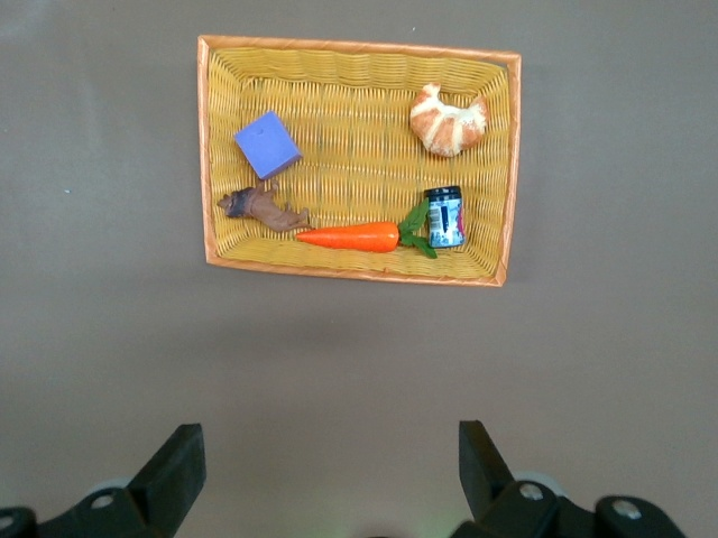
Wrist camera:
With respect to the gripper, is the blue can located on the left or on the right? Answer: right
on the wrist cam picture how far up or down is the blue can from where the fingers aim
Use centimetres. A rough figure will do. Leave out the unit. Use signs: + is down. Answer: -11
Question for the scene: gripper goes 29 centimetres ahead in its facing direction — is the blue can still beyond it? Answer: Yes.
